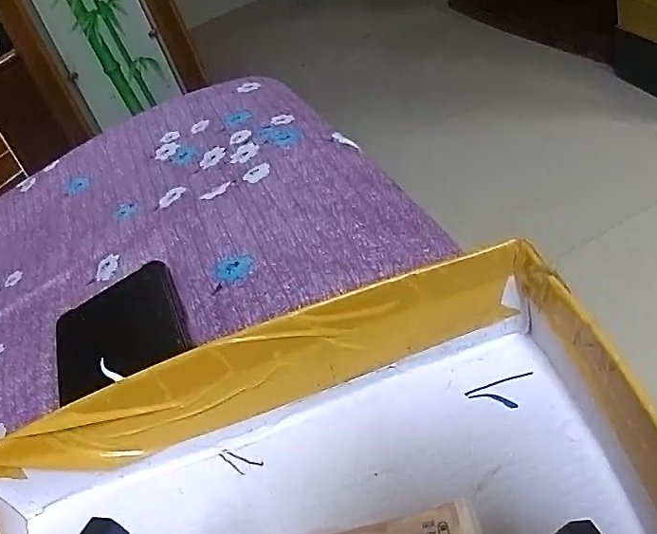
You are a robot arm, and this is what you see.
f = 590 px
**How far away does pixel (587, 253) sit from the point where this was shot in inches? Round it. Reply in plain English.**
Pixel (587, 253) sits about 51 inches away.

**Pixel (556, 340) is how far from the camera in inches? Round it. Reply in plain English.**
About 7 inches from the camera.

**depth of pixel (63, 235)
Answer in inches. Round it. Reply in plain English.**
About 17 inches.

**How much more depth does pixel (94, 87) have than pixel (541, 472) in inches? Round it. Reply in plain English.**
My estimate is 39 inches.

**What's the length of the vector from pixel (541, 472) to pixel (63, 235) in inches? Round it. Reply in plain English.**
Around 15 inches.

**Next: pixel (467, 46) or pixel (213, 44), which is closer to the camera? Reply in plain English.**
I'd say pixel (467, 46).

